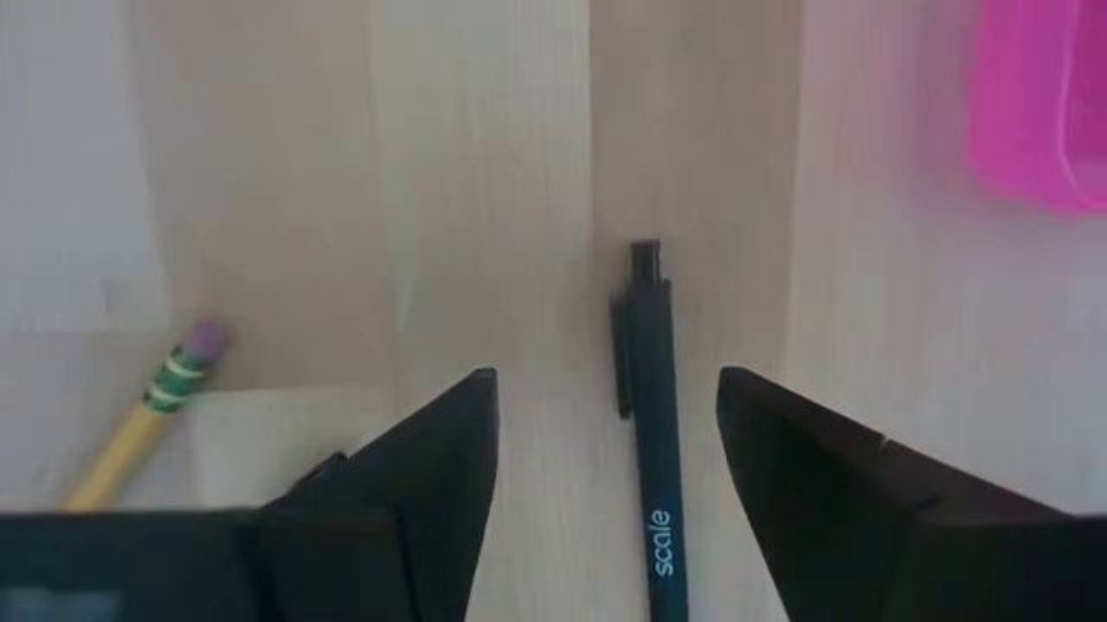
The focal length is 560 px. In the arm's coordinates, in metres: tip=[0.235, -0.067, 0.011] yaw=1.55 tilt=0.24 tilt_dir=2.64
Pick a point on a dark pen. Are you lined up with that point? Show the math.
Dark pen: pixel (652, 434)
Where the gripper would land: (584, 372)
Offset right in the image: about 0.016 m
Offset up in the image: about -0.016 m
Image right, in the arm's axes = (cos(yaw), sin(yaw)) = (cos(1.55), sin(1.55)) = (0.021, 1.000)
Image up, in the arm's axes = (-sin(yaw), cos(yaw)) = (-1.000, 0.021)
Move = offset right * image right + offset up * image up = 0.016 * (0.021, 1.000) + (-0.016) * (-1.000, 0.021) = (0.016, 0.016) m
Target = tip + move = (0.235, -0.067) + (0.016, 0.016) = (0.251, -0.051) m
Distance to move = sqrt(0.016^2 + 0.016^2) = 0.023 m
Lined up (within 0.02 m)? 0.023 >= 0.02, so no
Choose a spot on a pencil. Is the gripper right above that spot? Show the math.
Pencil: pixel (147, 415)
Where the gripper would land: (584, 372)
Offset right in the image: about -0.096 m
Offset up in the image: about -0.006 m
Image right, in the arm's axes = (cos(yaw), sin(yaw)) = (cos(1.55), sin(1.55)) = (0.021, 1.000)
Image up, in the arm's axes = (-sin(yaw), cos(yaw)) = (-1.000, 0.021)
Move = offset right * image right + offset up * image up = -0.096 * (0.021, 1.000) + (-0.006) * (-1.000, 0.021) = (0.004, -0.096) m
Target = tip + move = (0.235, -0.067) + (0.004, -0.096) = (0.239, -0.163) m
Distance to move = sqrt(0.004^2 + (-0.096)^2) = 0.096 m
Lined up (within 0.02 m)? 0.096 >= 0.02, so no
